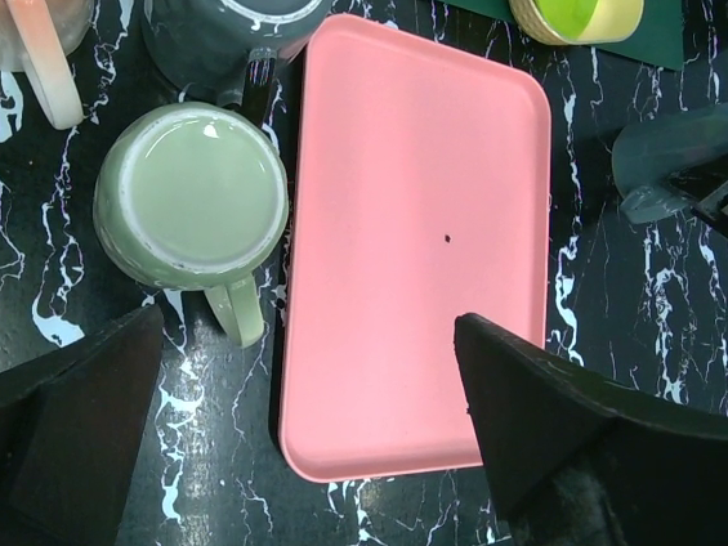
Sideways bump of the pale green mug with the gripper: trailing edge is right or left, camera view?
Right.
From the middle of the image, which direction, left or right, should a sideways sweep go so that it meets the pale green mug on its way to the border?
Left.
